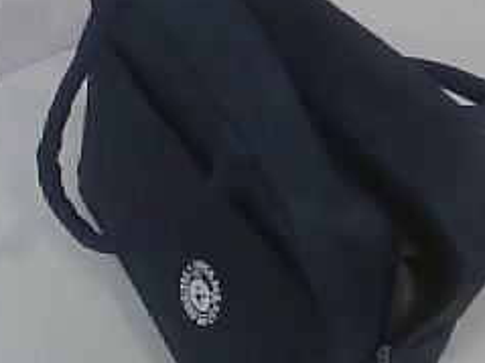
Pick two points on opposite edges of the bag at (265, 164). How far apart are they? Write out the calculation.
True size ~ 19.9 cm
Edges: (166, 344), (349, 16)
Apparent size = sqrt((349 - 166)**2 + (344 - 16)**2) = 376 px
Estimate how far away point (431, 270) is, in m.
0.435
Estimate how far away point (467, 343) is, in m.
0.571
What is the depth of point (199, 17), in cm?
44.2
